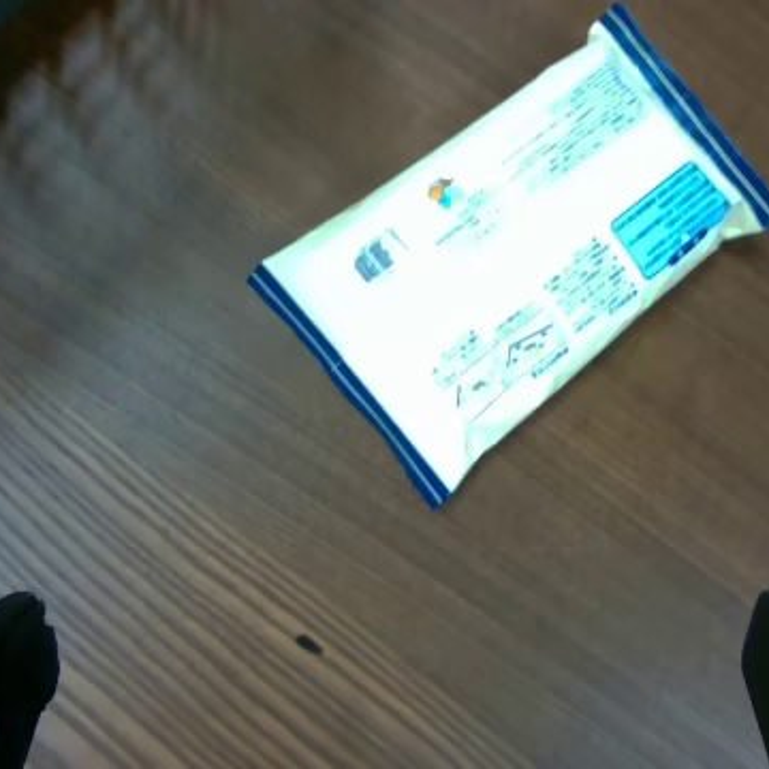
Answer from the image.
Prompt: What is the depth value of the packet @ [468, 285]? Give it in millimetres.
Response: Somewhere near 326 mm.

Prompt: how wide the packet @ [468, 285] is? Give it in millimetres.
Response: Around 124 mm, I'd say.

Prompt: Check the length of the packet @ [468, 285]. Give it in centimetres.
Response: My estimate is 23.1 cm.

